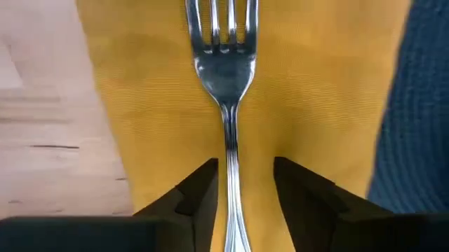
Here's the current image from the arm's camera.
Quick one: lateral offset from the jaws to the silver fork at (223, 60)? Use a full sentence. The off-center distance of the silver fork at (223, 60) from the gripper centerline is 1.1 cm left.
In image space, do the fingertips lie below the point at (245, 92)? Yes.
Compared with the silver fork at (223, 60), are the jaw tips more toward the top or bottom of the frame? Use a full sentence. The jaw tips are nearer the bottom of the frame than the silver fork at (223, 60).
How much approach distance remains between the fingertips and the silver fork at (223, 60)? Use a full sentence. Moving straight along its axis, the tool tip reaches the level of the silver fork at (223, 60) after 0.6 cm.
